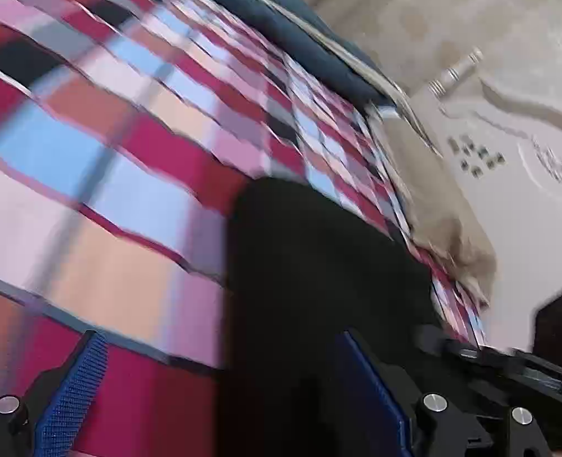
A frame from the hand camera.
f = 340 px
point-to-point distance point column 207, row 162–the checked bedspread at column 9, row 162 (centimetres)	16
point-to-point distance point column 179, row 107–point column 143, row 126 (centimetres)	6
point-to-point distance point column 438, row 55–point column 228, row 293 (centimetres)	167
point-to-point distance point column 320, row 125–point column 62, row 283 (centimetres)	56
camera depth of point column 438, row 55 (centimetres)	137
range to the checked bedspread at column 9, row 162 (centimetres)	14
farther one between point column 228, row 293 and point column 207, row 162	point column 207, row 162
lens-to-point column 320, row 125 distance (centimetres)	62
